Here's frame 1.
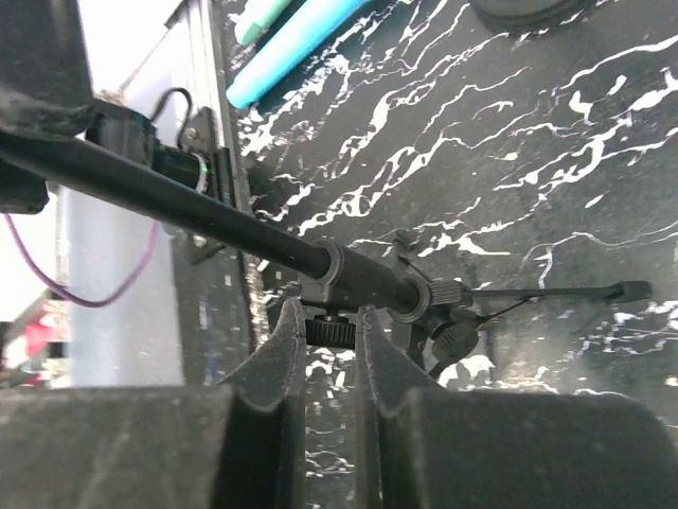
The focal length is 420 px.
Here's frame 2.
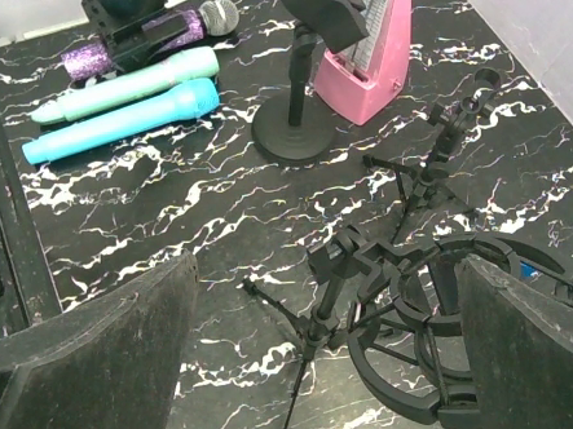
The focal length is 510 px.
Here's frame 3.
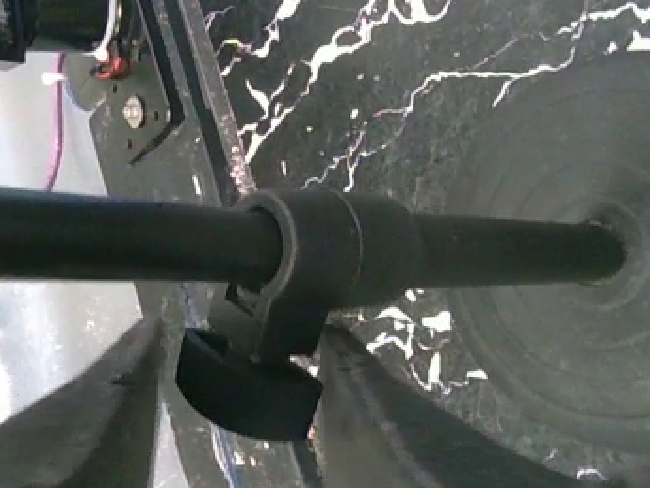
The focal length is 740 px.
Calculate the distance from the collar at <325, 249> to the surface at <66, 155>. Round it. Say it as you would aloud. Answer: Forty-eight centimetres.
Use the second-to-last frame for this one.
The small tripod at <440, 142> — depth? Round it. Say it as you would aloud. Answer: Forty-six centimetres.
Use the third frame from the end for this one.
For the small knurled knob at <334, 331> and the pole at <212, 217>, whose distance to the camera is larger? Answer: The small knurled knob.
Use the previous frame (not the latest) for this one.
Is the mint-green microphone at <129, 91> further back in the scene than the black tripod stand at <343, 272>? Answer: Yes.
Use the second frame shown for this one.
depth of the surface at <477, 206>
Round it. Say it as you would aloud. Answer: Sixty-three centimetres.
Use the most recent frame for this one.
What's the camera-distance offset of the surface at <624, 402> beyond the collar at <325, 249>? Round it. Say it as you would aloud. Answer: Twelve centimetres.
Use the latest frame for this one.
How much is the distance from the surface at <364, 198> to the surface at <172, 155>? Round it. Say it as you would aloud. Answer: Thirty-two centimetres.
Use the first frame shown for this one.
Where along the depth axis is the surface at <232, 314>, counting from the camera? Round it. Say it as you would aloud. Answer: Forty-five centimetres.
